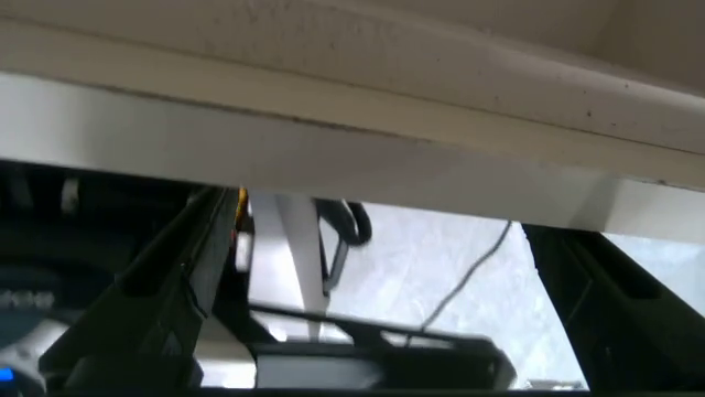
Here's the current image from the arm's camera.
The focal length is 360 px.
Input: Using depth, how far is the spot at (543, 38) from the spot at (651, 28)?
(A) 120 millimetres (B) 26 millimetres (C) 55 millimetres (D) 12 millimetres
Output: (C) 55 millimetres
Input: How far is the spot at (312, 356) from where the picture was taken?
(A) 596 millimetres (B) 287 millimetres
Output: (B) 287 millimetres
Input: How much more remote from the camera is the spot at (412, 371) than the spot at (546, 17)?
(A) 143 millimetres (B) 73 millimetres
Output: (B) 73 millimetres
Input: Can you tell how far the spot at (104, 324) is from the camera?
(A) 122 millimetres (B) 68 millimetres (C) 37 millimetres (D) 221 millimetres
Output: (B) 68 millimetres
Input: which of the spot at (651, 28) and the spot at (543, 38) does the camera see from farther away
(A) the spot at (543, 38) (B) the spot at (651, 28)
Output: (A) the spot at (543, 38)
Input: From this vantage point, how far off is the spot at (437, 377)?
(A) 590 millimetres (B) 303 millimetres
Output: (B) 303 millimetres
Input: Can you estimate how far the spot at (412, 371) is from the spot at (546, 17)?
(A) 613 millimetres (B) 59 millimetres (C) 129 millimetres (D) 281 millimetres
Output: (D) 281 millimetres
